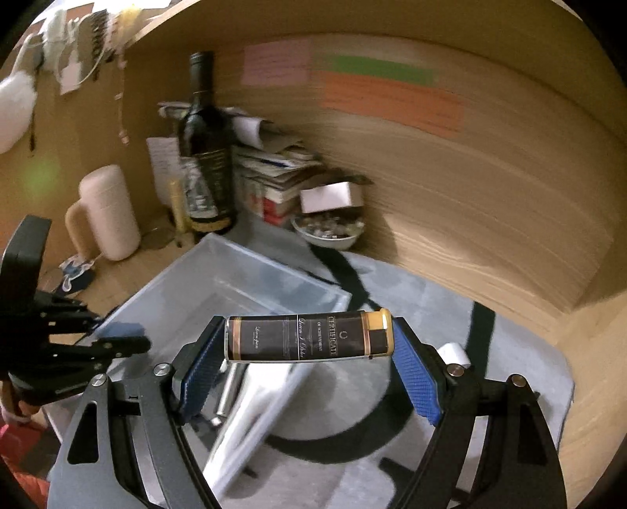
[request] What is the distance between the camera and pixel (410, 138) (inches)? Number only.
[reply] 11.1
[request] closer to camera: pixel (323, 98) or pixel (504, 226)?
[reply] pixel (504, 226)
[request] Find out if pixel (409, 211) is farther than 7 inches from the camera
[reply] Yes.
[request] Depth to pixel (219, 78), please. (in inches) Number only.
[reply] 15.1
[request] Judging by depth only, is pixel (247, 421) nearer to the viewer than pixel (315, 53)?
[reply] Yes.
